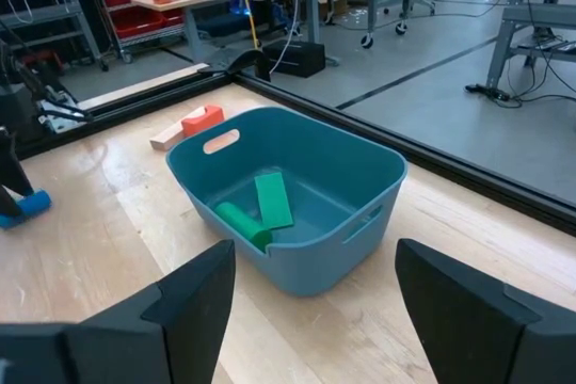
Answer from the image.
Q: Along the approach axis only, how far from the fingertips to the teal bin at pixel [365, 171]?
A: 0.211 meters.
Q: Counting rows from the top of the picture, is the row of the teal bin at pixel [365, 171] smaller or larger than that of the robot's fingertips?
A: The row number is smaller for the teal bin at pixel [365, 171].
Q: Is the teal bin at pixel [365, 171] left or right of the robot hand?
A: The teal bin at pixel [365, 171]? right.
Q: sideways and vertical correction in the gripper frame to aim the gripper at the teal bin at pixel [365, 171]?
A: You'd move 0.068 meters right and 0.038 meters down.
